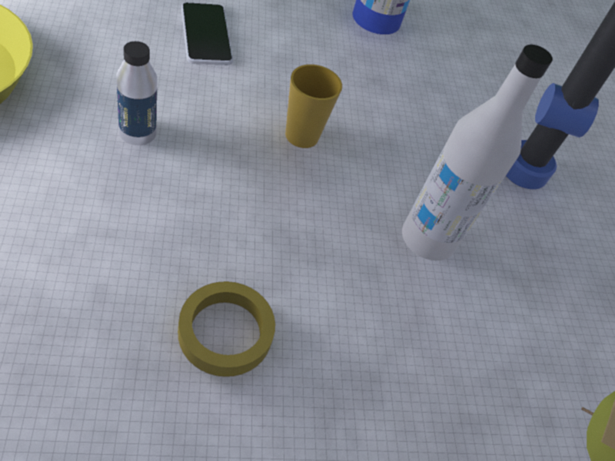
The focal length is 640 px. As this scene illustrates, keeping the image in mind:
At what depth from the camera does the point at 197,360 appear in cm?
66.6

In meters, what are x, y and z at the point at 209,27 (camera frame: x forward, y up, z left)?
(1.010, 0.319, 0.154)

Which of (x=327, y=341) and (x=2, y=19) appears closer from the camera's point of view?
(x=327, y=341)

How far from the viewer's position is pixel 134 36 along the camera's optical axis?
0.974 meters

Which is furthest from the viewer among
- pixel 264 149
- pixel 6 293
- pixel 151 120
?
pixel 264 149

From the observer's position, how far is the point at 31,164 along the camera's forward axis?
794mm

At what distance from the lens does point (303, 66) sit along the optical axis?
0.853 metres

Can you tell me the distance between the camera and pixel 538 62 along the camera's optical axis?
0.609 meters

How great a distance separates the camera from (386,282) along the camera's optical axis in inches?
31.30

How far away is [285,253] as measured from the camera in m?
0.791

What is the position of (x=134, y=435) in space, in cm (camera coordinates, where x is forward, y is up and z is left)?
(62.6, -19.9, 16.8)

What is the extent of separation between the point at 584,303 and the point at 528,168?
0.207 metres

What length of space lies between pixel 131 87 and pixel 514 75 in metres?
0.436

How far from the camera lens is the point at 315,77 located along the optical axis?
2.861ft

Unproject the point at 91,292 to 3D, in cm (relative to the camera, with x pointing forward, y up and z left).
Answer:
(70.8, -6.8, 23.7)

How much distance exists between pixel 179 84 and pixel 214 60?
72 millimetres

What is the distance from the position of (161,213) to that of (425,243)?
0.330 meters

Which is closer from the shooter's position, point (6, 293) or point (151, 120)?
point (6, 293)

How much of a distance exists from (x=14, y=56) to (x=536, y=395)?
2.651 ft

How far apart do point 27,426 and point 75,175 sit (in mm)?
316

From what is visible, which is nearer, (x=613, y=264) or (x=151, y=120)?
(x=151, y=120)

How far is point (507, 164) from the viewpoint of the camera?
27.27 inches

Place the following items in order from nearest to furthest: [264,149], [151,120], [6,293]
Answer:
[6,293], [151,120], [264,149]
